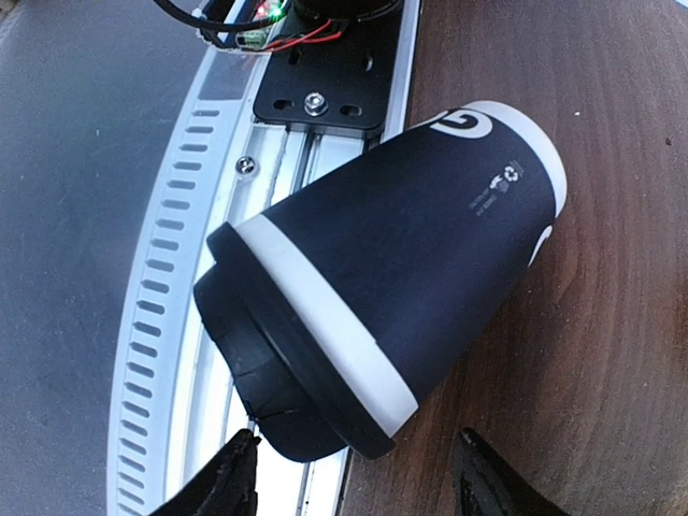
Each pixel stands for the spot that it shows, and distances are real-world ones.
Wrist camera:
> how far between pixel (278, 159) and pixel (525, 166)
12 centimetres.
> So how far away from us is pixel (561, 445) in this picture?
14 centimetres.
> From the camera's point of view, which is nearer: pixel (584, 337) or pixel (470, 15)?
Pixel (584, 337).
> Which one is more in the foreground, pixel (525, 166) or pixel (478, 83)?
Pixel (525, 166).
